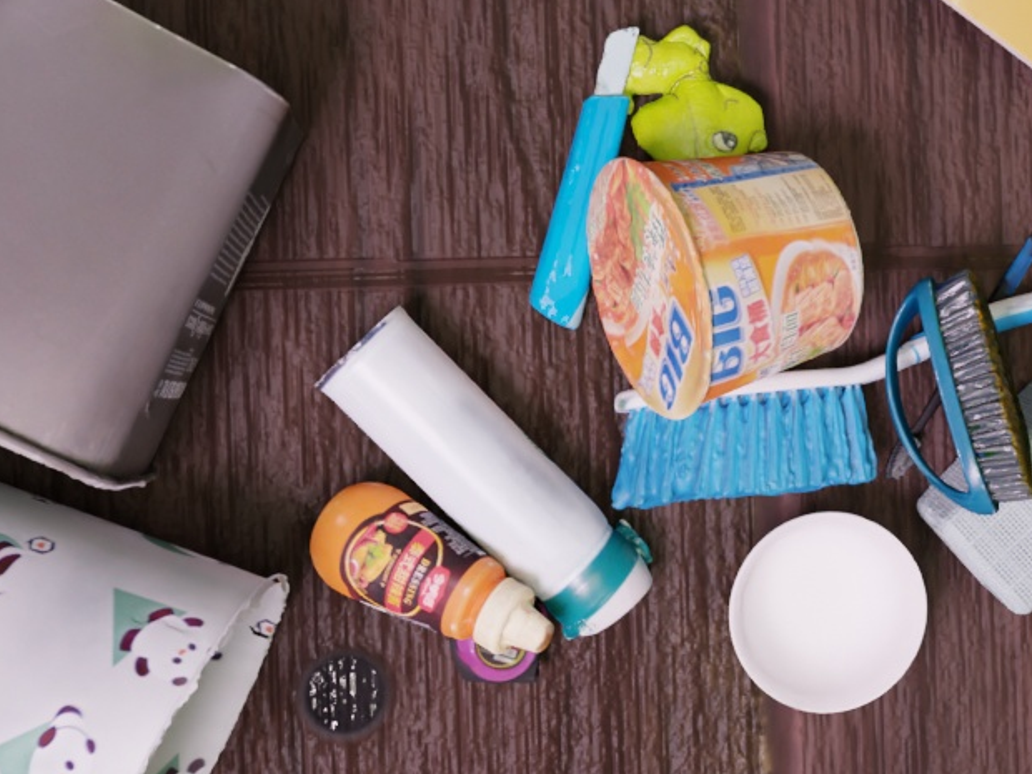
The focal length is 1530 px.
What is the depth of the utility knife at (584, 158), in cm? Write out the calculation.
Opposite edges: (622, 28), (552, 321)
True span across the view ≈ 18.2 cm
Apparent span = sqrt((622 - 552)^2 + (321 - 28)^2) = 301 px
Depth = focal length * true span / apparent span = 1530 * 18.2 / 301 = 92.5 cm
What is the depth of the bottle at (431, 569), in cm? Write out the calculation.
Opposite edges: (312, 531), (555, 627)
True span across the view ≈ 14.9 cm
Apparent span = sqrt((555 - 312)^2 + (627 - 531)^2) = 261 px
Depth = focal length * true span / apparent span = 1530 * 14.9 / 261 = 87.3 cm
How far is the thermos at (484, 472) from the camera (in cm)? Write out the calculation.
Opposite edges: (359, 340), (629, 612)
True span across the view ≈ 22.6 cm
Apparent span = sqrt((629 - 359)^2 + (612 - 340)^2) = 383 px
Depth = focal length * true span / apparent span = 1530 * 22.6 / 383 = 90.3 cm
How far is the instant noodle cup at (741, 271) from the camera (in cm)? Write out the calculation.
Opposite edges: (590, 284), (863, 284)
True span across the view ≈ 15.7 cm
Apparent span = 863 - 590 = 273 px
Depth = focal length * true span / apparent span = 1530 * 15.7 / 273 = 88.0 cm
